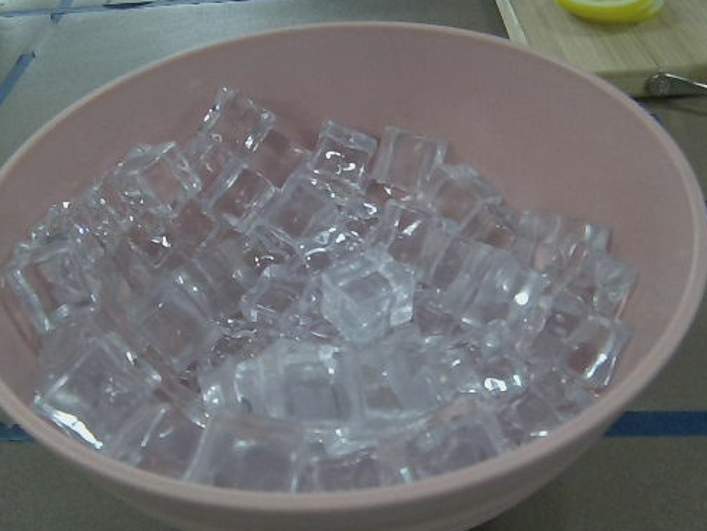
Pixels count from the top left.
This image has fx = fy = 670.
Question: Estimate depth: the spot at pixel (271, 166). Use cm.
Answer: I'd say 26.4 cm.

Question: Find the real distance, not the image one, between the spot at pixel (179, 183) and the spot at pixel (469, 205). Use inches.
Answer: It's about 4.2 in.

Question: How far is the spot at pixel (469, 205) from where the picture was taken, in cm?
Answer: I'd estimate 25.1 cm.

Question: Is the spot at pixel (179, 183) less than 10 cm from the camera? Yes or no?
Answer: no

